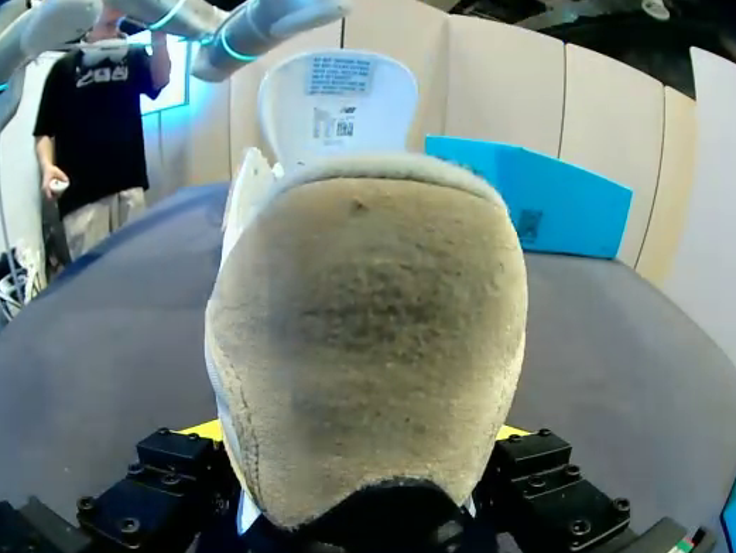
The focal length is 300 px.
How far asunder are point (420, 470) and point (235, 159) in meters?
2.01

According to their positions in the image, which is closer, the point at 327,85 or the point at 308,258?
the point at 308,258

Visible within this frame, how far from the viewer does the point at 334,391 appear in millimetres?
50

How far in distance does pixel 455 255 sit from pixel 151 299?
0.881 feet

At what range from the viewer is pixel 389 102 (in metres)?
0.14

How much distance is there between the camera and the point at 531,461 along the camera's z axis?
0.196 ft

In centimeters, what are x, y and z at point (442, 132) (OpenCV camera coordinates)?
(48.1, -93.2, 171.3)

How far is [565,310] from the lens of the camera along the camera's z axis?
0.25 meters

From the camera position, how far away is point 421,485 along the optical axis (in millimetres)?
50

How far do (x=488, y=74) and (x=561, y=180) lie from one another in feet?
5.62

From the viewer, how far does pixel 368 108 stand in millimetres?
144

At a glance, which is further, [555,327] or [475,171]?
[475,171]

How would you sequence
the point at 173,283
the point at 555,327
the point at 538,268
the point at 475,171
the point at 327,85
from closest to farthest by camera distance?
the point at 327,85
the point at 555,327
the point at 173,283
the point at 538,268
the point at 475,171

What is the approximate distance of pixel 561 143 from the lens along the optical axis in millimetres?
1551

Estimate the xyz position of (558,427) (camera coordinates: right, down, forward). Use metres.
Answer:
(0.111, 0.082, 0.128)

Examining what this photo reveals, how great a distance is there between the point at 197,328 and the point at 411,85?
208 mm

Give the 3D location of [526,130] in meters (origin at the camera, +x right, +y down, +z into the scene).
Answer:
(1.033, -0.979, 1.587)

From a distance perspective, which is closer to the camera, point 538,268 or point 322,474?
point 322,474

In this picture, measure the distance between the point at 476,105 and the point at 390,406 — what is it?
2.03m

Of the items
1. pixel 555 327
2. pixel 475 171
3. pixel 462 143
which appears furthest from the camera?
pixel 462 143

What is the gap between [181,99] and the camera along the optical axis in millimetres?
1395

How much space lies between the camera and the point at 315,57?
4.49 inches

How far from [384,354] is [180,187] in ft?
7.02
